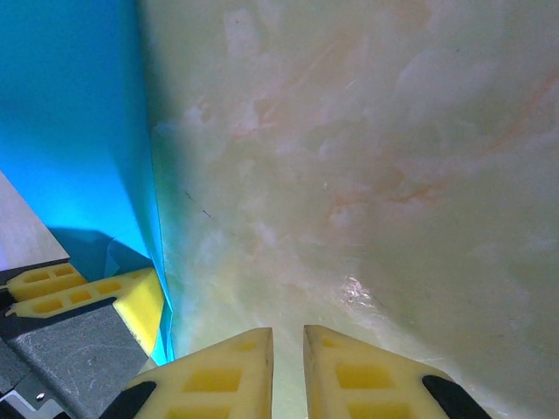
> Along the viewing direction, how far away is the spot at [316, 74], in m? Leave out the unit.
0.09
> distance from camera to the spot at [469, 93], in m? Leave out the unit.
0.07
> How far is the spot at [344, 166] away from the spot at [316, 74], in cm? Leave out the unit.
3
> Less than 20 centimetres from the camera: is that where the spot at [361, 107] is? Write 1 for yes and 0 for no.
1
